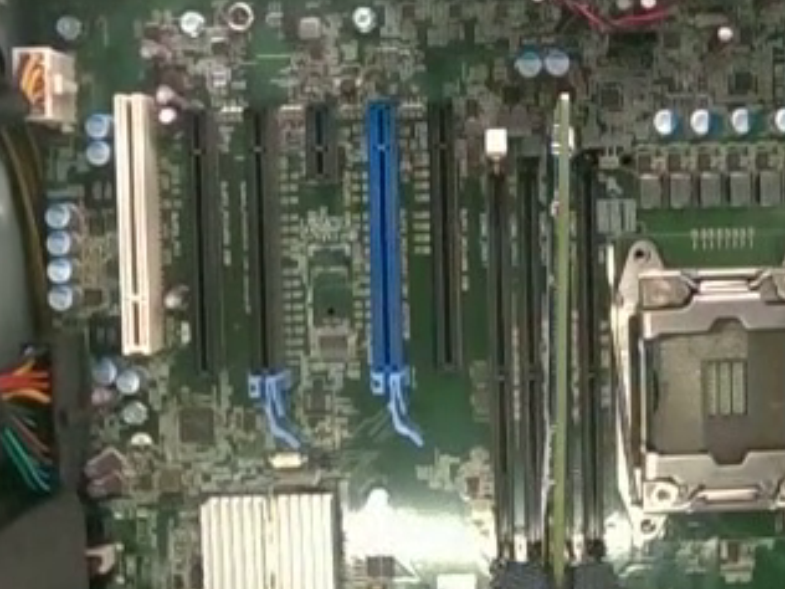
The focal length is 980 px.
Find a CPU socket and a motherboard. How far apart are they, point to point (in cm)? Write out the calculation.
CPU socket: at (726, 398), depth ≈ 33.7 cm
Motherboard: at (455, 279), depth ≈ 33.1 cm
Difference in the image plane ≈ 10.2 cm
Depth difference = 33.7 - 33.1 = 0.6 cm
Total distance = √(difference in the image plane² + depth difference²) = √(10.2² + 0.6²) = 10.2 cm
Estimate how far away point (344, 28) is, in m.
0.33
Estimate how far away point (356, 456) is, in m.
0.34
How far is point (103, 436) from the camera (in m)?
0.33
